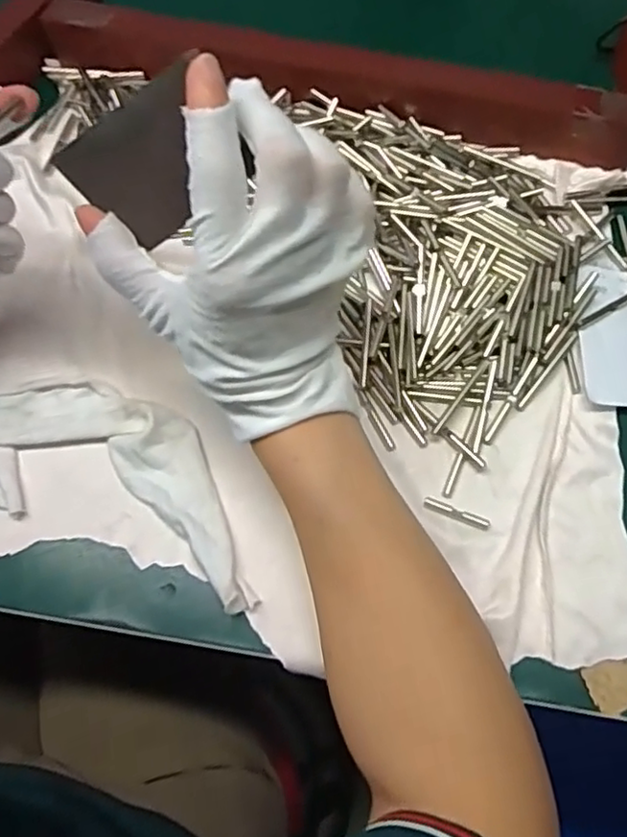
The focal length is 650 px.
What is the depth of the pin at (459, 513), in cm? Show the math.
Opposite edges: (424, 499), (490, 526)
Actual size ≈ 3.7 cm
Apparent size = √((490 − 424)² + (526 − 499)²) = 71 px
Distance from the camera = focal length × actual size / apparent size = 650 × 3.7 / 71 = 33.9 cm
